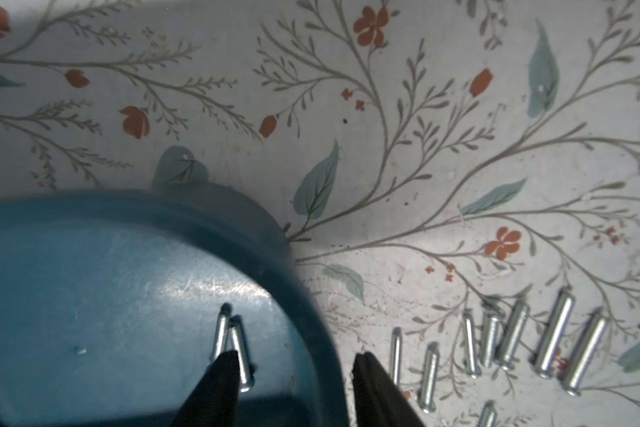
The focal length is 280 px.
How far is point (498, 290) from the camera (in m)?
0.136
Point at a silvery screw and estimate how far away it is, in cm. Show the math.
Pixel: (510, 339)
Opposite edges: (503, 368), (522, 298)
Size in the image = √((522 − 503)² + (368 − 298)²) = 73 px
Real size ≈ 3.5 cm
Distance from the camera = focal length × real size ÷ size in the image = 280 × 3.5 ÷ 73 = 13.4 cm
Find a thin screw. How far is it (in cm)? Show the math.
Pixel: (552, 336)
Opposite edges: (540, 376), (567, 291)
Size in the image = √((567 − 540)² + (376 − 291)²) = 89 px
Real size ≈ 4.5 cm
Distance from the camera = focal length × real size ÷ size in the image = 280 × 4.5 ÷ 89 = 14.2 cm
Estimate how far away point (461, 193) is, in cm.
12.2
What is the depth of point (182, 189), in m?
0.119
